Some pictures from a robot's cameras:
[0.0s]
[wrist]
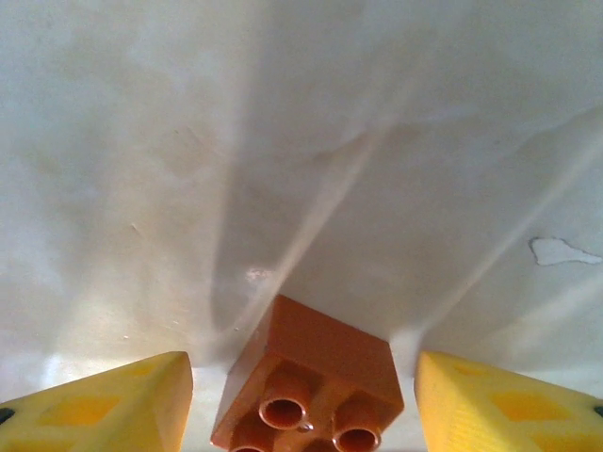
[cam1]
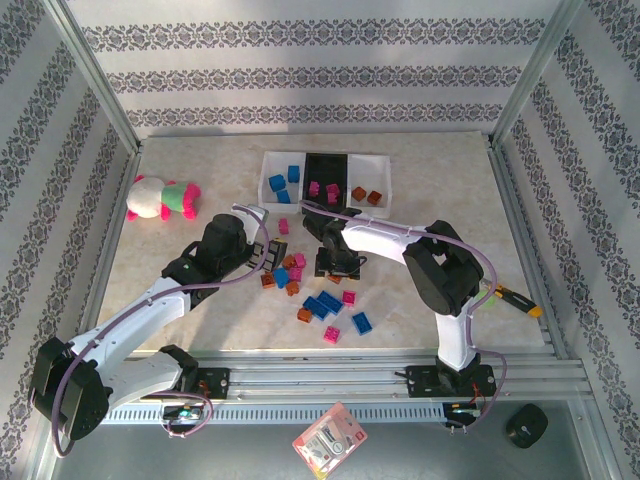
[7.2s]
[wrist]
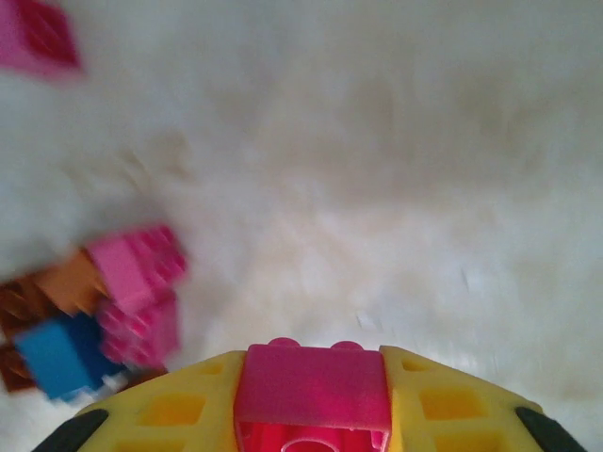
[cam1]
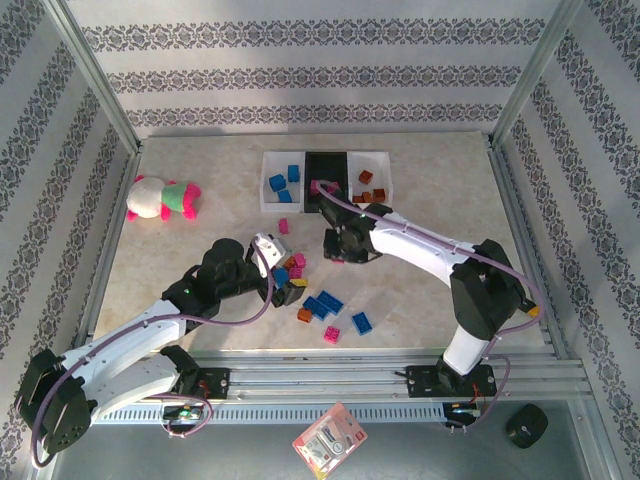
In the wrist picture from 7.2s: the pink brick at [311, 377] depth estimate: 7.3 cm.
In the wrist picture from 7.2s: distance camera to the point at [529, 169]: 15.0 cm.
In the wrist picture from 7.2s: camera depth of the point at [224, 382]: 7.2 cm.
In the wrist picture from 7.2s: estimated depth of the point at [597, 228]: 14.8 cm.
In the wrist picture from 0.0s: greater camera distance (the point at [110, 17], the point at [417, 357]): The point at [417, 357].
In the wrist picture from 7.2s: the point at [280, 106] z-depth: 16.7 cm.
